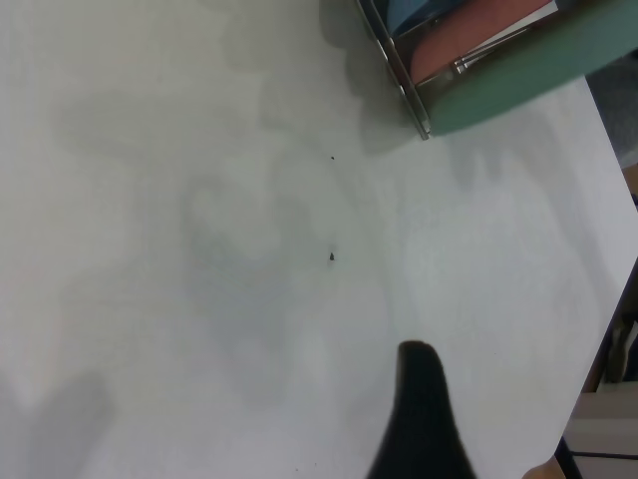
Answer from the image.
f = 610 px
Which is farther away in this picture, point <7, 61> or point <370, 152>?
Point <370, 152> is further away.
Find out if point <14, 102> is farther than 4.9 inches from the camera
Yes
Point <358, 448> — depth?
Roughly 14.2 inches from the viewpoint.
